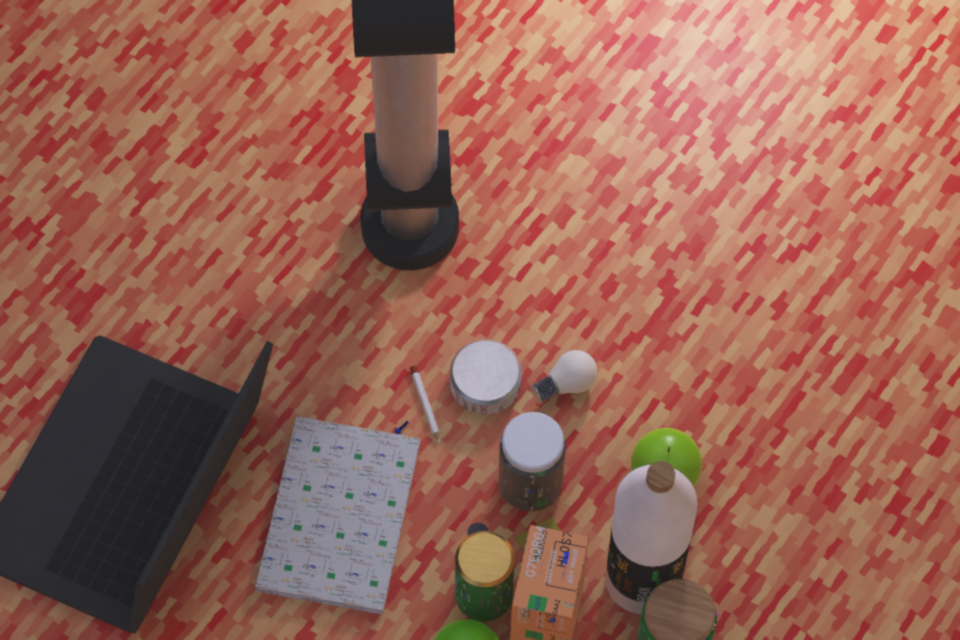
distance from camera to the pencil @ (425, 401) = 3.2m
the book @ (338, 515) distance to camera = 3.2m
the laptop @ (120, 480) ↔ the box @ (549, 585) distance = 0.5m
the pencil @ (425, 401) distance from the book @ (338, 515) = 0.2m
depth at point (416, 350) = 3.3m
